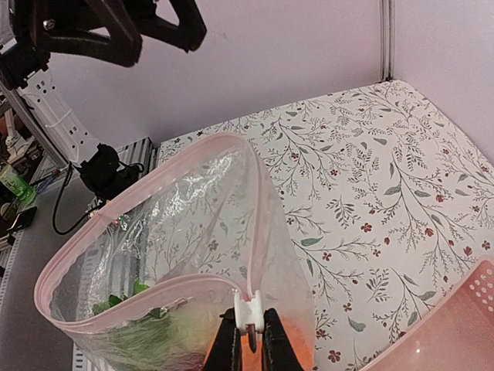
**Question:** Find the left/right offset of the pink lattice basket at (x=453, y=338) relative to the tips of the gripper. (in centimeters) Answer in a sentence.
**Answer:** The arm's lateral step to align the jaws with the pink lattice basket is 26.6 centimeters right.

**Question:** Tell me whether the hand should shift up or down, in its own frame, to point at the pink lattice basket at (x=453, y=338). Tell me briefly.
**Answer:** It's down.

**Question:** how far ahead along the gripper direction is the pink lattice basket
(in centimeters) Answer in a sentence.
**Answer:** To be level with the pink lattice basket, the gripper must still advance 5.7 centimeters.

